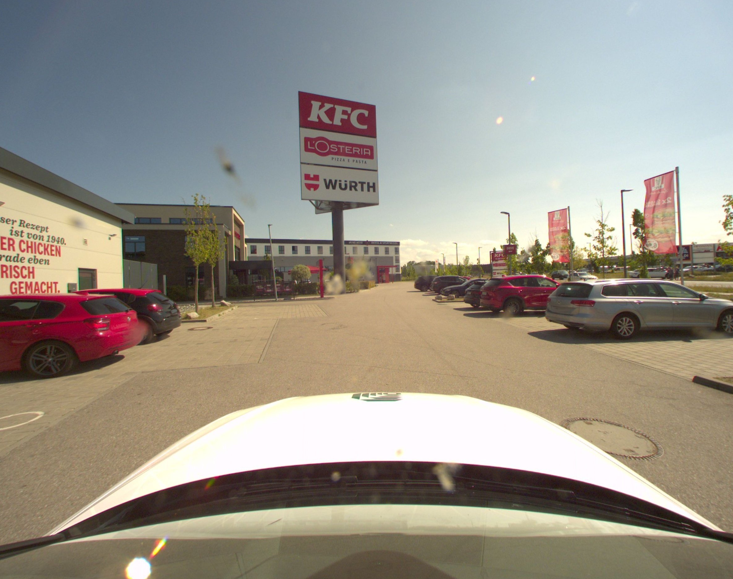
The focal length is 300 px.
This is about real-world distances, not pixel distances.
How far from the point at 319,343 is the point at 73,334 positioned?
452 cm

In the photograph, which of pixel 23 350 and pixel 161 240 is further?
pixel 161 240

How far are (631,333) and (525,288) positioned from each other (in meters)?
4.94

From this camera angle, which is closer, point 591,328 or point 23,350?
point 23,350

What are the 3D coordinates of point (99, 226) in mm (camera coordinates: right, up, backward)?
(-13594, 3180, -15514)

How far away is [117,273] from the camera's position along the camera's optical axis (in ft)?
56.0

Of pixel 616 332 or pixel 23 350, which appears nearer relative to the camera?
pixel 23 350

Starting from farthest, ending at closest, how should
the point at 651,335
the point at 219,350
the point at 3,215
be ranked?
1. the point at 3,215
2. the point at 651,335
3. the point at 219,350

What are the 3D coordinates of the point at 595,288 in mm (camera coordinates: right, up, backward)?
(5683, 27, -7348)

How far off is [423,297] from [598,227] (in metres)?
12.3

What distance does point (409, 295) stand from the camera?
26.8m

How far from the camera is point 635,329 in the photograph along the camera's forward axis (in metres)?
7.12

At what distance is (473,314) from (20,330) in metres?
12.9

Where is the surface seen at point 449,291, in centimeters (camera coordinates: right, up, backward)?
(621, -17, -2228)

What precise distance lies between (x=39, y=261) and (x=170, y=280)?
1671cm

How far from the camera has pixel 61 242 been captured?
12.9m

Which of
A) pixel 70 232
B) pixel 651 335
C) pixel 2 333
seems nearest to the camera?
pixel 2 333

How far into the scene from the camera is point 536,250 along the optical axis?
25031mm

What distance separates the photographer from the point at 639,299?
7.19 m

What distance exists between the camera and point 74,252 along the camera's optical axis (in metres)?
13.7

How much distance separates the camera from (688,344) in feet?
21.3

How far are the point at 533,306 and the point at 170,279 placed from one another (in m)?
29.3

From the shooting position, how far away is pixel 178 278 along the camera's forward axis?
92.0 ft
